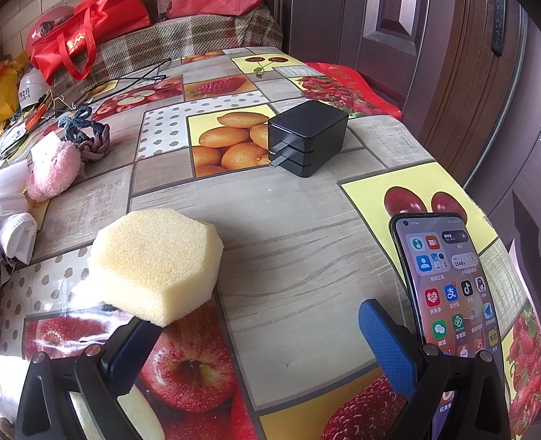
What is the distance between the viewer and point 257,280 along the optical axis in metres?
0.120

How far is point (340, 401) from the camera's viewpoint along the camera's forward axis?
0.259 ft

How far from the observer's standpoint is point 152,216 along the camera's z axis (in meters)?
0.108

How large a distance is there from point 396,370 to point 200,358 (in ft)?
0.287

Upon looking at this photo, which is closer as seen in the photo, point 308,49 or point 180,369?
point 180,369

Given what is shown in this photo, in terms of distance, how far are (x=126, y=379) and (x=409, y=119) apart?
61.7 cm

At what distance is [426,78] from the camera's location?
0.346 m

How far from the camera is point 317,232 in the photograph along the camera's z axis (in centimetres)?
14.1

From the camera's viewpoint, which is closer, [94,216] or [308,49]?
[94,216]

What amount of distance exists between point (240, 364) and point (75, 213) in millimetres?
178

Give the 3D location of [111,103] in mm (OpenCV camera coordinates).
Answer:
(-274, -212, 295)

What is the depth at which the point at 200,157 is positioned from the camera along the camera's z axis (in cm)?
18.6

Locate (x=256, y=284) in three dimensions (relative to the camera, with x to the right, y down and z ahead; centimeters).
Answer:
(-0.7, 3.4, 11.8)

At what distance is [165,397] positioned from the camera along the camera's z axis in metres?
0.076

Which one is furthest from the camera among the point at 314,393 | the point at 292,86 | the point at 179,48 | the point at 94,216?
the point at 179,48

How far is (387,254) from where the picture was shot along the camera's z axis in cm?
13.1

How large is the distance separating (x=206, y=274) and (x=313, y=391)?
7.3cm

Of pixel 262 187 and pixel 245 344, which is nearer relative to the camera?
pixel 245 344

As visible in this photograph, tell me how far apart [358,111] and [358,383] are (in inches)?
10.39

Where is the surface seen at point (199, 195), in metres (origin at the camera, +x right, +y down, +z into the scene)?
(-0.050, -0.018, 0.157)

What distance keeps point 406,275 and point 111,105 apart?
44.7 cm

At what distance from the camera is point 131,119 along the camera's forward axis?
0.241 m

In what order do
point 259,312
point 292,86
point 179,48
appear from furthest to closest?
point 179,48, point 292,86, point 259,312
